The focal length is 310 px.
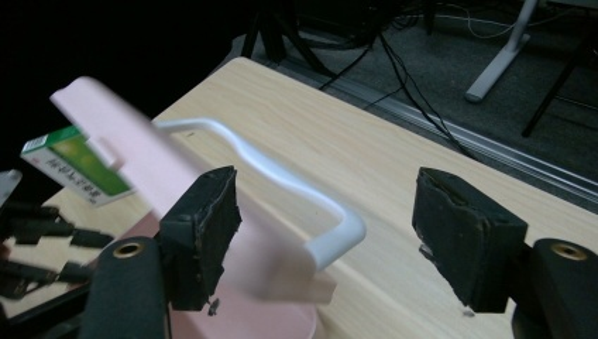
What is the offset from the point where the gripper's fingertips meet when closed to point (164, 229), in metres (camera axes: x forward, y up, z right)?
(-0.046, -0.007, -0.038)

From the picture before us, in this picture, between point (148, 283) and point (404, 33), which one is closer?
point (148, 283)

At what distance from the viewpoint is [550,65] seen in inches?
53.22

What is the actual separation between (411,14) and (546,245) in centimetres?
200.4

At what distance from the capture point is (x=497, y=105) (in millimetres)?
1281

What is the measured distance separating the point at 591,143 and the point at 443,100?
530 mm

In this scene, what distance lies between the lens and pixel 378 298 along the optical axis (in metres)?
0.360

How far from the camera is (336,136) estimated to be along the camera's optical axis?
51.4 cm

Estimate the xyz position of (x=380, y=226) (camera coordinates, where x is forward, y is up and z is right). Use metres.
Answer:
(0.411, -0.077, 0.109)

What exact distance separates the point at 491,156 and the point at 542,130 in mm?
234

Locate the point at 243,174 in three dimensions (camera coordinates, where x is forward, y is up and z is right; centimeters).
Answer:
(50.1, -0.9, -9.0)

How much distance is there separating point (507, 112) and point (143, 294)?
59.58 inches

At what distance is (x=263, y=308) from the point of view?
37.3 centimetres

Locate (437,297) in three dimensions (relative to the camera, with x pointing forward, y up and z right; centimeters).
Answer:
(35.0, -14.7, 16.0)

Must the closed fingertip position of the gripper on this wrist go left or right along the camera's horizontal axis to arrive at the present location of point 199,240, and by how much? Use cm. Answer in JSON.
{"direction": "left", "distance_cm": 3.1}

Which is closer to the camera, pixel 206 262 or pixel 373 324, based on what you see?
pixel 206 262

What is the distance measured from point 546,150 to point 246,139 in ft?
3.813

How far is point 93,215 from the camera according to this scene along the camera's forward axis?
1.678 ft

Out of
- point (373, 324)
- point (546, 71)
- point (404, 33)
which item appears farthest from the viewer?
point (404, 33)

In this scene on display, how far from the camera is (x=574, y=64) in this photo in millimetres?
932

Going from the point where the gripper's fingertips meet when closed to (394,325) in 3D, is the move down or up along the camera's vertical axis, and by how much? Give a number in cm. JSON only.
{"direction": "down", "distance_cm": 16.9}

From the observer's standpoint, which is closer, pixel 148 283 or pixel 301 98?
pixel 148 283

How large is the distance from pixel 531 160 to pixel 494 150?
121 mm

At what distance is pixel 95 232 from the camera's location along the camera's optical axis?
1.069 feet

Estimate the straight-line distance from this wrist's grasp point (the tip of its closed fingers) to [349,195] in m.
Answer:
0.341

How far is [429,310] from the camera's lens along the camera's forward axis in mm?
344

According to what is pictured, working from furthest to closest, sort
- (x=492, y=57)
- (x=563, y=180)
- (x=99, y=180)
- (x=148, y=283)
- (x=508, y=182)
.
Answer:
(x=492, y=57) → (x=563, y=180) → (x=99, y=180) → (x=508, y=182) → (x=148, y=283)
